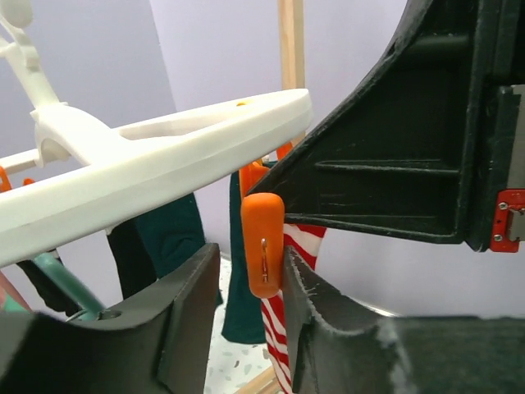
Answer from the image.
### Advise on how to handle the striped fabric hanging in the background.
Grasp it gently by an edge and lift it slowly so it doesn't snag or pull on the rack.

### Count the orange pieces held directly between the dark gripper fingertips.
One

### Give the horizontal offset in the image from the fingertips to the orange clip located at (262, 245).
Right: 6 millimetres.

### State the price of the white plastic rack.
Can't tell from the photo.

